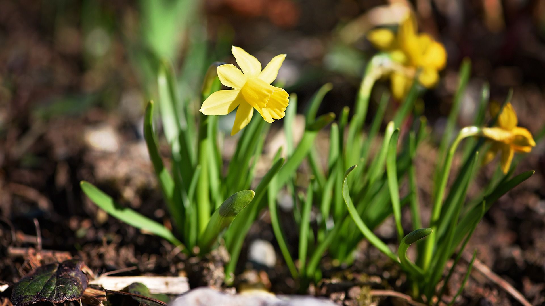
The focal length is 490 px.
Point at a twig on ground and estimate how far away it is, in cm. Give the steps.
Location: (145, 280)
Endpoints: (88, 281), (188, 285)
Size in pixels = √((188 - 88)² + (285 - 281)²) = 100 px
True size ≈ 5.8 cm
Distance = focal length × true size / size in pixels = 490 × 5.8 / 100 = 28.4 cm
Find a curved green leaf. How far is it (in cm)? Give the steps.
Location: (127, 213)
Endpoints: (79, 184), (185, 249)
Size in pixels = √((185 - 79)² + (249 - 184)²) = 124 px
True size ≈ 7.2 cm
Distance = focal length × true size / size in pixels = 490 × 7.2 / 124 = 28.5 cm
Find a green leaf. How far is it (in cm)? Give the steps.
Location: (452, 120)
Endpoints: (433, 196), (468, 59)
Size in pixels = √((468 - 433)² + (196 - 59)²) = 141 px
True size ≈ 9.5 cm
Distance = focal length × true size / size in pixels = 490 × 9.5 / 141 = 33.0 cm
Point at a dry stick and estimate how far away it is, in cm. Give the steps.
Location: (38, 236)
Endpoints: (36, 218), (39, 252)
Size in pixels = √((39 - 36)² + (252 - 218)²) = 34 px
True size ≈ 2.0 cm
Distance = focal length × true size / size in pixels = 490 × 2.0 / 34 = 28.8 cm
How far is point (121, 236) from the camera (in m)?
0.32
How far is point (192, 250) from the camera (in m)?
0.30
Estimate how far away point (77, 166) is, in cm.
38.4
